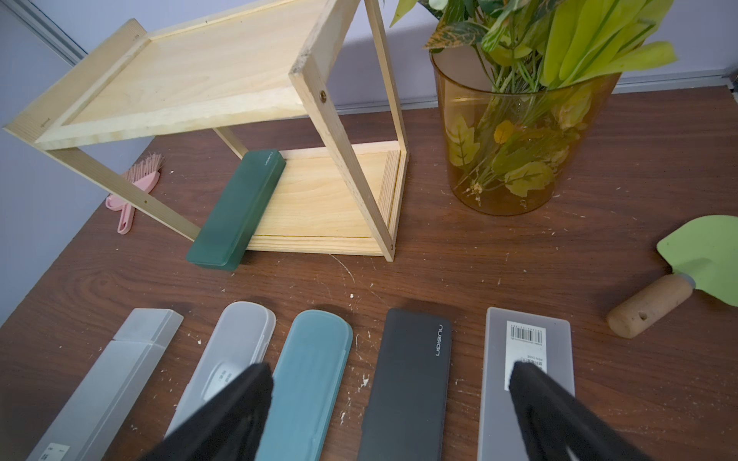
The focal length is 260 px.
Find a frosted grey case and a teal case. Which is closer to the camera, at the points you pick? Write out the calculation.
Frosted grey case: at (501, 437), depth ≈ 21.1 cm
Teal case: at (221, 242), depth ≈ 37.8 cm
Depths: 21.1 < 37.8
Closer: frosted grey case
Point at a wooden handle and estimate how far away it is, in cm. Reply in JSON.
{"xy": [634, 315], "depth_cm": 21.8}
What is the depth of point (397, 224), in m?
0.363
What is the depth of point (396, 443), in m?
0.225
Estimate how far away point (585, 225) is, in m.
0.297
